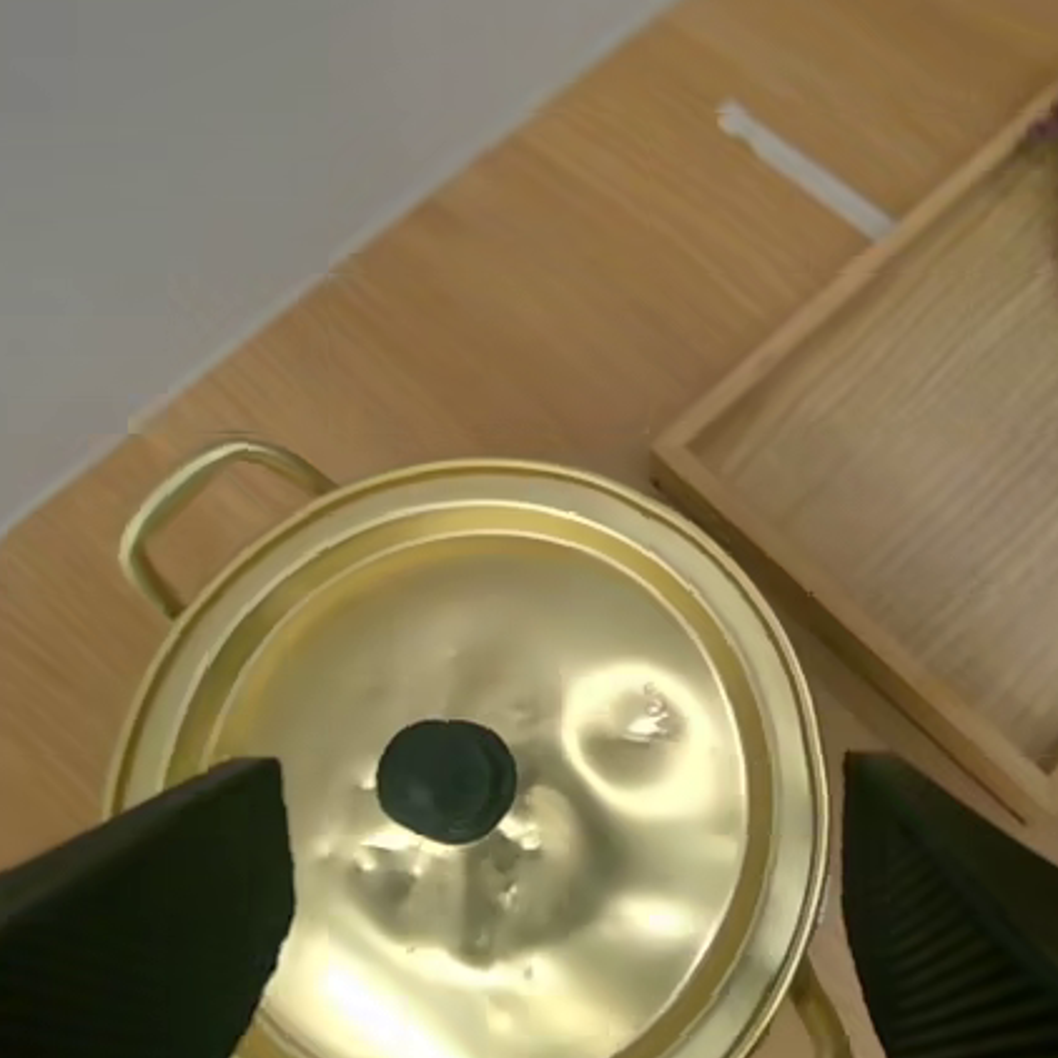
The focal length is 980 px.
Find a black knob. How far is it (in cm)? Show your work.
Location: (445, 775)
Edges: (446, 720), (446, 846)
Size in the image = 846 - 720 = 126 px
True size ≈ 2.7 cm
Depth = focal length × true size / size in the image = 980 × 2.7 / 126 = 21.0 cm
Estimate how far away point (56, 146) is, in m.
0.270
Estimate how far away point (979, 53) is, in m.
0.384
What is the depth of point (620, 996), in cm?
21.4
